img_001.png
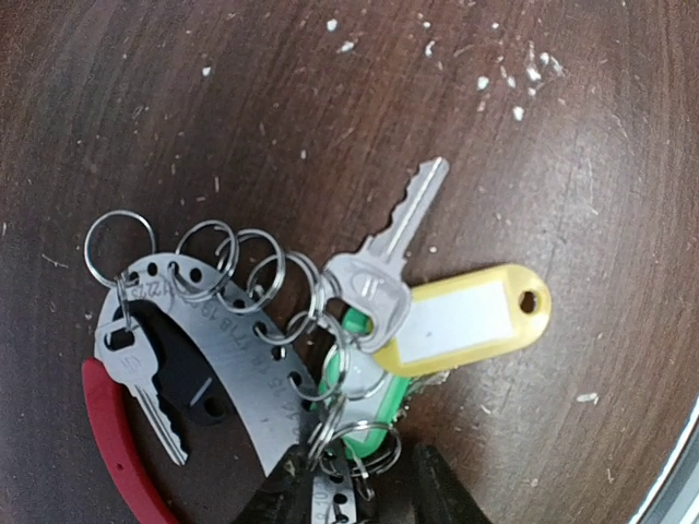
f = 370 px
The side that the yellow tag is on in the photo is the right.
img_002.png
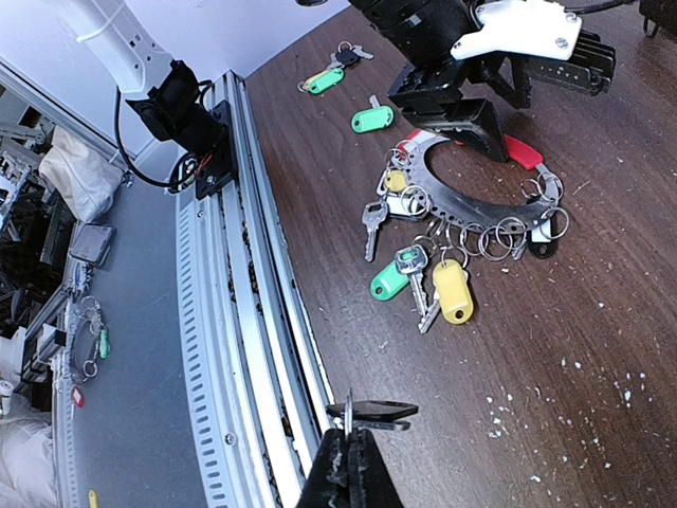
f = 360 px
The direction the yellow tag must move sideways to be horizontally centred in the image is left.
